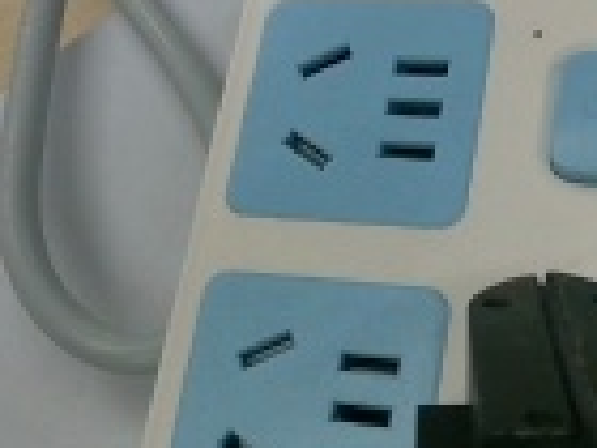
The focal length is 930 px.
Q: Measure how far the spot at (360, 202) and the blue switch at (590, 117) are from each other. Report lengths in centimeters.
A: ~3.3 cm.
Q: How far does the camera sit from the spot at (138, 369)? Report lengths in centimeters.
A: ~14.9 cm.
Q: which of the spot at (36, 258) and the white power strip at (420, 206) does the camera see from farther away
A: The spot at (36, 258).
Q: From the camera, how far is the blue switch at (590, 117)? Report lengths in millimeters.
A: ~116 mm.
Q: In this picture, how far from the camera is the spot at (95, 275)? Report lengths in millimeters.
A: ~172 mm.
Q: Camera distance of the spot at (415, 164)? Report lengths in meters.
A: ~0.125 m.
